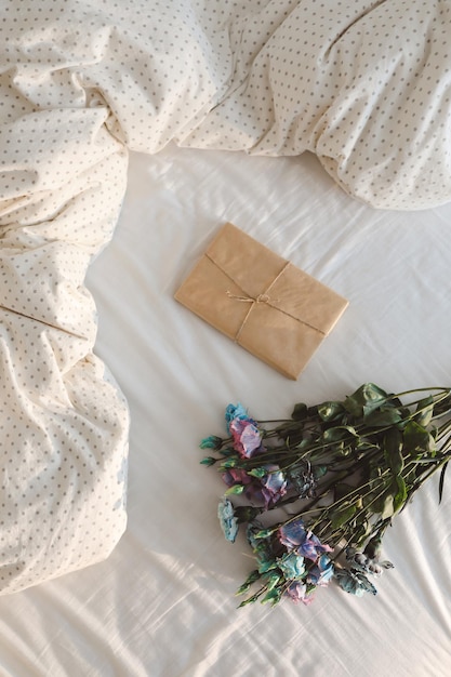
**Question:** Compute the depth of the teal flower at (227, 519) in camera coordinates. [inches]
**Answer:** It's about 53.7 inches away.

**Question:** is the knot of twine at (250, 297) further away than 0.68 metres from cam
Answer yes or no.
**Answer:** Yes

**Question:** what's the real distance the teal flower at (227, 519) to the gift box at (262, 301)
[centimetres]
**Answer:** It comes to 32.2 centimetres.

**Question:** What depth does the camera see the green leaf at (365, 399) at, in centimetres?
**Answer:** The depth is 137.0 centimetres.

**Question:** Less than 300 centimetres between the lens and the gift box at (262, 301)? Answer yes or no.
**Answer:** Yes

